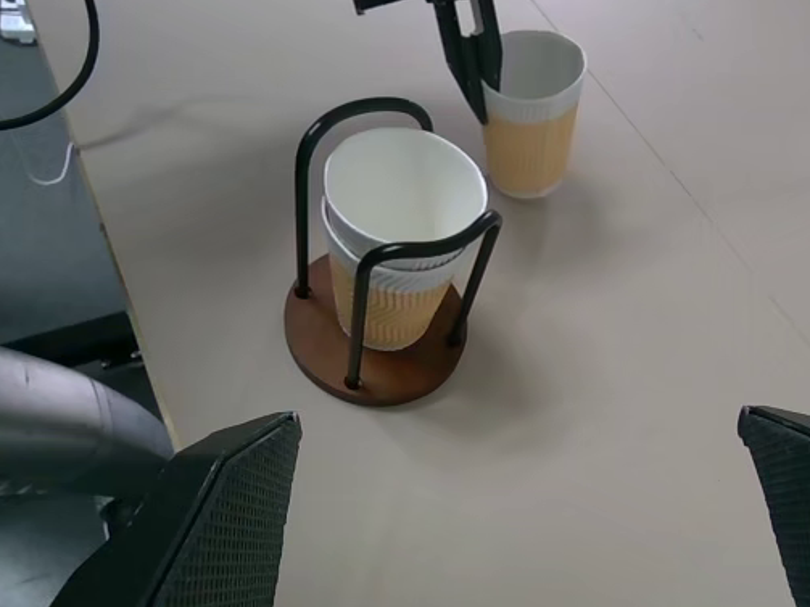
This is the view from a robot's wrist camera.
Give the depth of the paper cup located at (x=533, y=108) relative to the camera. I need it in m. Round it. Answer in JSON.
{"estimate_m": 0.38}

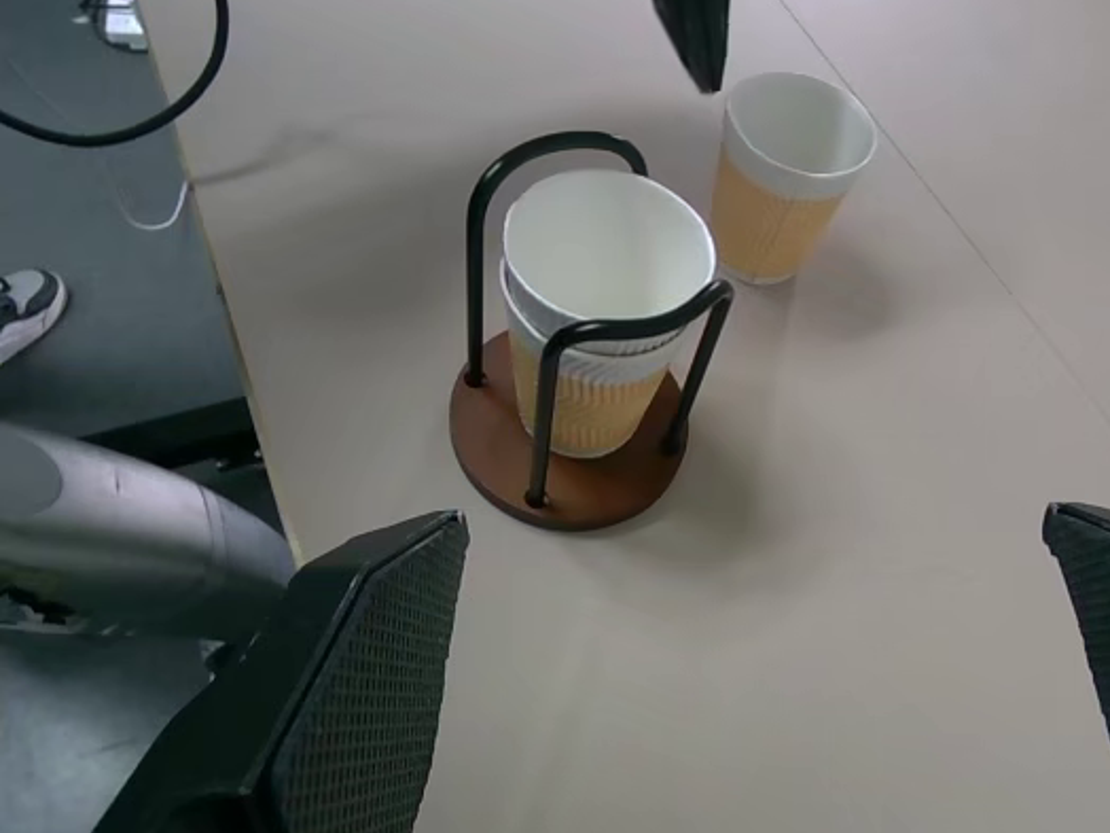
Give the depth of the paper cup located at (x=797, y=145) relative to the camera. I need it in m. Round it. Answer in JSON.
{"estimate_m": 0.42}

